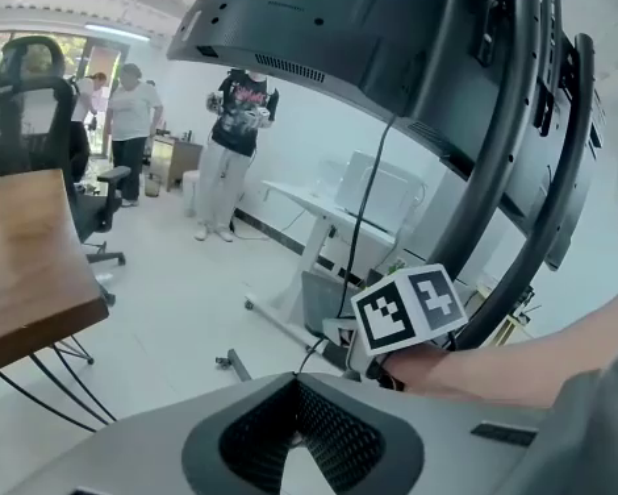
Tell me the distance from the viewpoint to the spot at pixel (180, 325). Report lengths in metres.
~0.858m.
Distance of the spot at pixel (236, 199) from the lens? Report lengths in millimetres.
~1799mm.
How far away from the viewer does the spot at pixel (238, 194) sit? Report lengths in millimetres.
~1790mm.
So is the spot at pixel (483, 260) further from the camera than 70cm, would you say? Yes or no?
Yes.
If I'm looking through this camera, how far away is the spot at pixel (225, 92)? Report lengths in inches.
~51.8in.
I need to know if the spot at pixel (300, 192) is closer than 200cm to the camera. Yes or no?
Yes.
